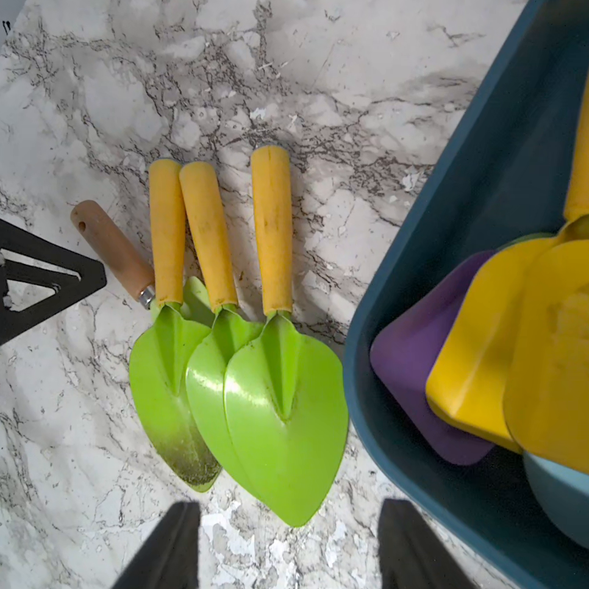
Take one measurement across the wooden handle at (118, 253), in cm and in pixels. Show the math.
Physical span ≈ 7.9 cm
Edge pixels: (77, 204), (147, 288)
Span in the image = √((147 - 77)² + (288 - 204)²) = 109 px
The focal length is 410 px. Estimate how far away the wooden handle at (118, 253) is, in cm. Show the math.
Distance from the camera = focal length × physical span / span in the image = 410 × 7.9 / 109 = 29.7 cm
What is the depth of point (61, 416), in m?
0.320
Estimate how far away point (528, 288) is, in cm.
16.3
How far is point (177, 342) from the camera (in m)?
0.256
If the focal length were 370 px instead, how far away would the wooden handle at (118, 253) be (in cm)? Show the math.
Distance from the camera = focal length × physical span / span in the image = 370 × 7.9 / 109 = 26.8 cm
